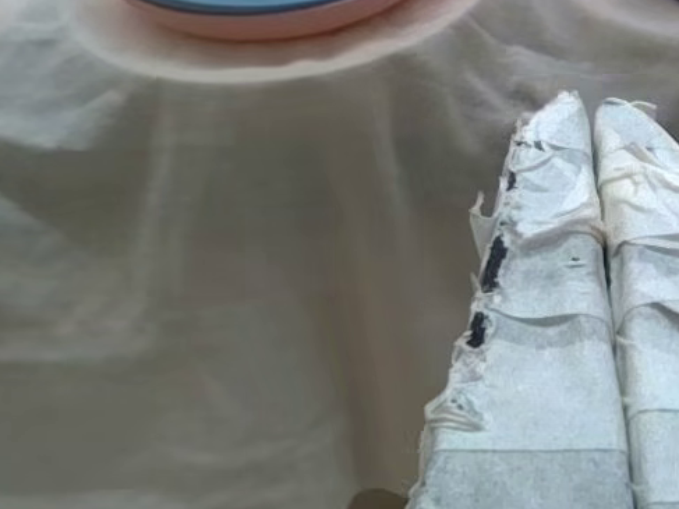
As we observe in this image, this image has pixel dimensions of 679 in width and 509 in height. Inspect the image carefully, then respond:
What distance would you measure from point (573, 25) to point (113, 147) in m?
0.233

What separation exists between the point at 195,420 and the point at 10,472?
8.8 centimetres

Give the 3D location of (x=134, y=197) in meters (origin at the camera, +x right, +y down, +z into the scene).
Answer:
(-0.092, -0.028, 0.452)

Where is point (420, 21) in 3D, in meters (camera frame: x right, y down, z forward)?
(0.042, -0.117, 0.451)

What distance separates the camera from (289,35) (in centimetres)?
45.2

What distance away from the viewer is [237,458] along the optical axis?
1.582 ft

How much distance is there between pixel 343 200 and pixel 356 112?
0.043 m

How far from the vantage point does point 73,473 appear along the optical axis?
47.8 centimetres

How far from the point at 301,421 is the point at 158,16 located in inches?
8.49

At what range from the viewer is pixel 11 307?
18.06 inches

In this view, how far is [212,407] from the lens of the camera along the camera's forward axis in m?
0.472

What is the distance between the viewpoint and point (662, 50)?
16.81 inches

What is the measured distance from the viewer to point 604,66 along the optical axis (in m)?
0.441

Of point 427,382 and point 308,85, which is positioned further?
point 427,382

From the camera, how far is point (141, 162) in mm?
449

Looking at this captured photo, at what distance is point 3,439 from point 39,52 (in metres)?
0.187

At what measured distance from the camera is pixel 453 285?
46.9cm

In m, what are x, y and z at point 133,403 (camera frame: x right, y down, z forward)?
(-0.094, 0.070, 0.467)

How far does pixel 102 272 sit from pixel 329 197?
11.1 cm

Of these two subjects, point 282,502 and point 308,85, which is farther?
point 282,502
